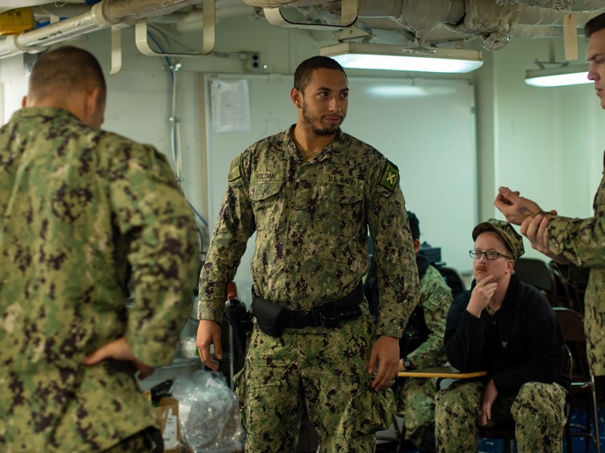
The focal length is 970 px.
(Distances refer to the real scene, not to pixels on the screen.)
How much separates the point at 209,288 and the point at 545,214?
1.31 m

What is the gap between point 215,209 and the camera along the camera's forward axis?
20.9ft

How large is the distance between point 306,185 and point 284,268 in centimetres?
30

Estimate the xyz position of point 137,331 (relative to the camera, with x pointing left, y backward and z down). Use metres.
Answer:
(0.35, -2.08, 0.22)

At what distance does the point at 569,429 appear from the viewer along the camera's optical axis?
466cm

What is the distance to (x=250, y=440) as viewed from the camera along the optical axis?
3303 millimetres

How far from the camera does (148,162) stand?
214 centimetres

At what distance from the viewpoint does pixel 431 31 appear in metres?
5.46

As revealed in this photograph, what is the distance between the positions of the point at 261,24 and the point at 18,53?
1580mm

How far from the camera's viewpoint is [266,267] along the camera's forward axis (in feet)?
11.1

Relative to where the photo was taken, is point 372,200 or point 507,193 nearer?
point 507,193

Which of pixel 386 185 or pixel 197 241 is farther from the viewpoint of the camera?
pixel 386 185

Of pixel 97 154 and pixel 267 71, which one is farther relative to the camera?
pixel 267 71

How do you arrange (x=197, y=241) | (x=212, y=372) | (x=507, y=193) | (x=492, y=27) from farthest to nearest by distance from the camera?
1. (x=212, y=372)
2. (x=492, y=27)
3. (x=507, y=193)
4. (x=197, y=241)

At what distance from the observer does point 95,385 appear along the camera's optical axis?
2.11m

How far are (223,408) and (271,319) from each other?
242cm

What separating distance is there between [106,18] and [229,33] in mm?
1803

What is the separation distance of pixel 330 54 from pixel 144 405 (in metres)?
3.51

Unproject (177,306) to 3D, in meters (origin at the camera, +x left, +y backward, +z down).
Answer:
(0.27, -2.07, 0.17)

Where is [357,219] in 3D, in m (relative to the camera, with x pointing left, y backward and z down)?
(-0.19, -3.39, -0.02)

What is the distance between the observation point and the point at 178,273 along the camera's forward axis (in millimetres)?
2065

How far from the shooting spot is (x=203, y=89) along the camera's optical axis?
635cm

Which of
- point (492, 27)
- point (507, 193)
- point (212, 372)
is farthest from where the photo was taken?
point (212, 372)
